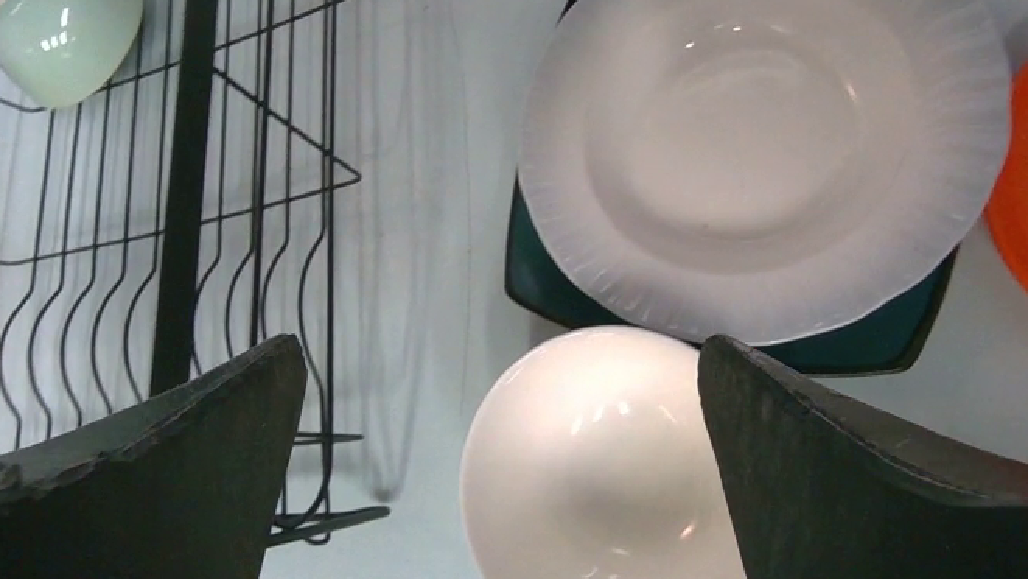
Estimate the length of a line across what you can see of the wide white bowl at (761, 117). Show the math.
True size ≈ 17.9 cm
Edges: (531, 88), (996, 176)
Apparent size = √((996 − 531)² + (176 − 88)²) = 473 px
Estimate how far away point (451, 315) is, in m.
0.345
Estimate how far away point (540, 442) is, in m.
0.276
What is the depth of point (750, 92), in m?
0.291
